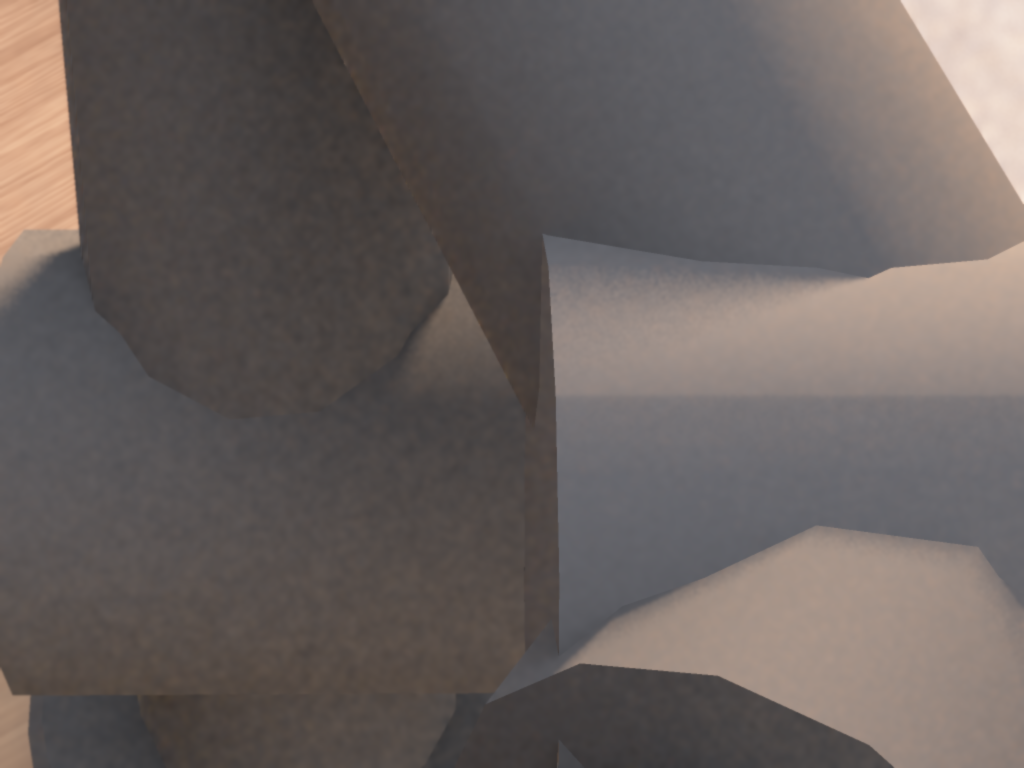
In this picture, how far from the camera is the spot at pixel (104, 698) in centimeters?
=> 51.4 centimeters
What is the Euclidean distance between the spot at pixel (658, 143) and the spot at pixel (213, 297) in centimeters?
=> 14.6 centimeters
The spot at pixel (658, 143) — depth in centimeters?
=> 27.5 centimeters
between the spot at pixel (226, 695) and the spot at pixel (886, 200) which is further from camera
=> the spot at pixel (226, 695)
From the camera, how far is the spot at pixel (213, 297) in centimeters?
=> 39.7 centimeters
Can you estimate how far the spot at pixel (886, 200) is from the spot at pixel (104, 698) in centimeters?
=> 30.5 centimeters
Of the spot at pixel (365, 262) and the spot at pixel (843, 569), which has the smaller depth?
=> the spot at pixel (843, 569)
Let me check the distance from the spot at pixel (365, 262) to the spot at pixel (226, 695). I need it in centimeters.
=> 11.6 centimeters
